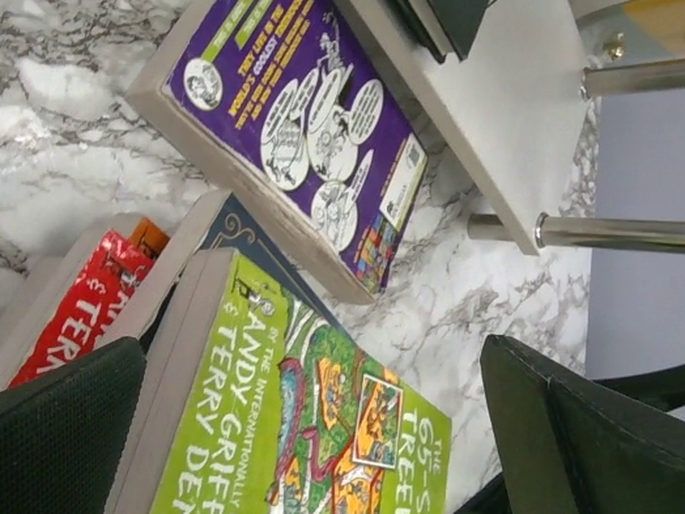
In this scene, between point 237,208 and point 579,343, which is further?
point 579,343

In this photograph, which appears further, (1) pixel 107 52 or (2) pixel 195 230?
(1) pixel 107 52

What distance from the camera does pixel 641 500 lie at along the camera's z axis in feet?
0.242

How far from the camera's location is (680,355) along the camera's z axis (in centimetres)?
77.6

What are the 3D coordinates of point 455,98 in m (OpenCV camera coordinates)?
(0.071, -0.100, 0.362)

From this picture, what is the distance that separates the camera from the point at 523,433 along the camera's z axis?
11.9cm

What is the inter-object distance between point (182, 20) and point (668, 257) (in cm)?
73.0

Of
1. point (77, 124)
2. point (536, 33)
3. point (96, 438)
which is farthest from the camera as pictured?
point (536, 33)

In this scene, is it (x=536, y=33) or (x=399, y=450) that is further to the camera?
(x=536, y=33)

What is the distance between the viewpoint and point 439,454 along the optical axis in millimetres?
310

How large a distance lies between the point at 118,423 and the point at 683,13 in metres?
0.580

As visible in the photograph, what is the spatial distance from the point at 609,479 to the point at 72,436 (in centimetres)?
9.5

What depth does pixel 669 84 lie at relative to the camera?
0.490 meters

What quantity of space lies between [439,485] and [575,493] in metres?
0.230

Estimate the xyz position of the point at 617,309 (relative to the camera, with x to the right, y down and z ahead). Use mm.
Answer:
(400, 76, 821)

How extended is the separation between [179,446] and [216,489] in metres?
0.022

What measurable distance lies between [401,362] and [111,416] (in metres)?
0.351

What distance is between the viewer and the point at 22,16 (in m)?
0.230

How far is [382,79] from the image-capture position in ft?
1.233

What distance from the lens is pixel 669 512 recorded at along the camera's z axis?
2.66 inches

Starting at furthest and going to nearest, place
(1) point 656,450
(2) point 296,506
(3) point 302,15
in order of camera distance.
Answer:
(3) point 302,15, (2) point 296,506, (1) point 656,450

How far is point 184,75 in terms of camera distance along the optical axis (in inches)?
10.02

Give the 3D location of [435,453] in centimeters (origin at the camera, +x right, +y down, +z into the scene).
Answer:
(5.1, 10.7, 30.6)
